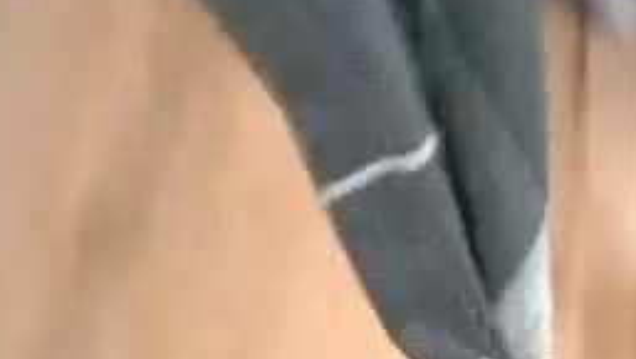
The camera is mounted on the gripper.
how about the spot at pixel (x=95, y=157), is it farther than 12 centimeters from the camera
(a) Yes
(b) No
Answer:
a
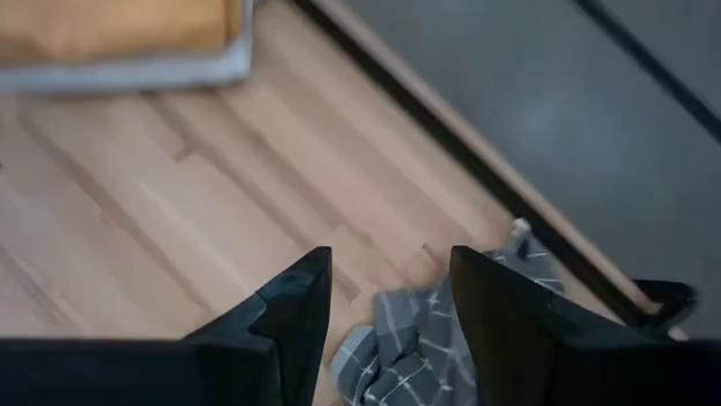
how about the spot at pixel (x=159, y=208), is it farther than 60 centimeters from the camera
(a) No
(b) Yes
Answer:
a
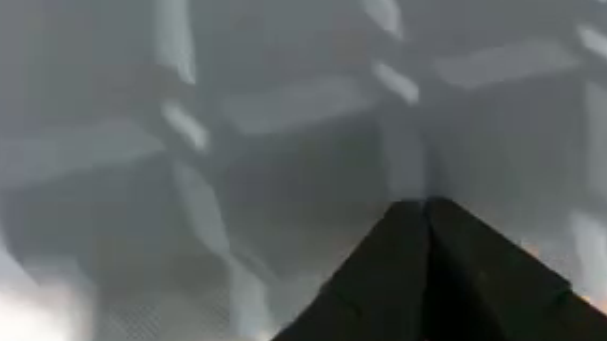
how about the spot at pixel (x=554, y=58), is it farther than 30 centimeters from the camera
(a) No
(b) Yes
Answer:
a
